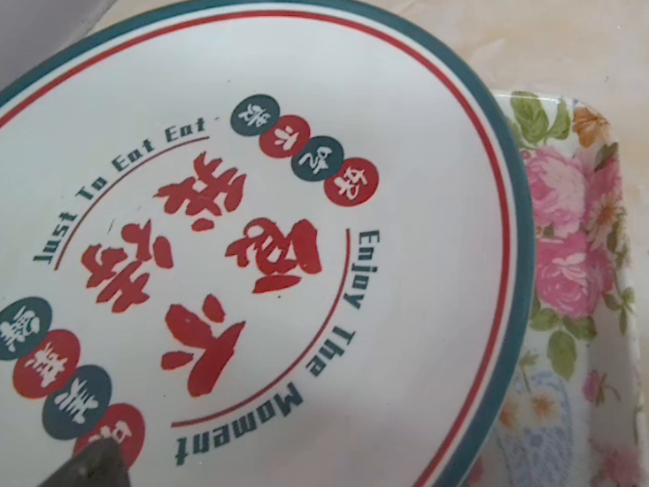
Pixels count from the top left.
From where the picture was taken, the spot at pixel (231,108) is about 22 centimeters away.
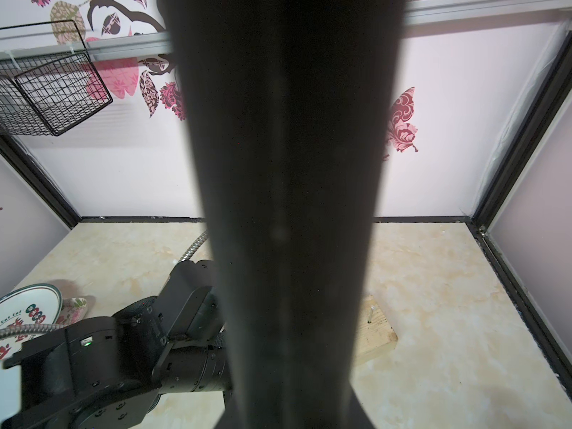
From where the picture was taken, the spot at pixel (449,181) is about 59 centimeters away.
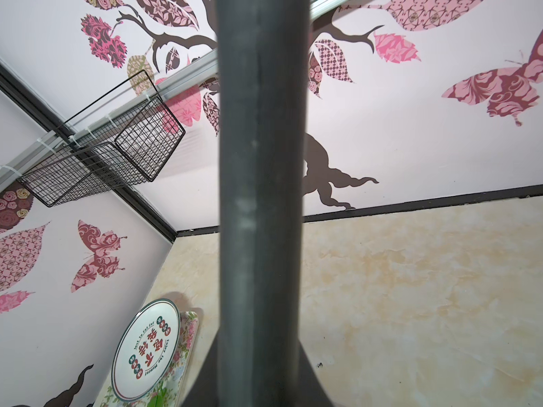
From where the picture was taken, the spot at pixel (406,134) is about 46 centimeters away.
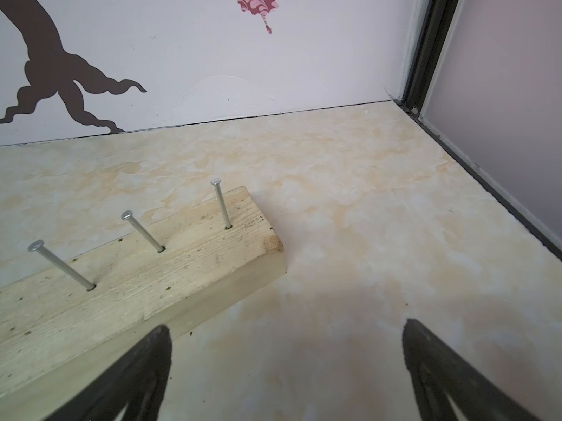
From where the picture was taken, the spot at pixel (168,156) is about 35 centimeters away.
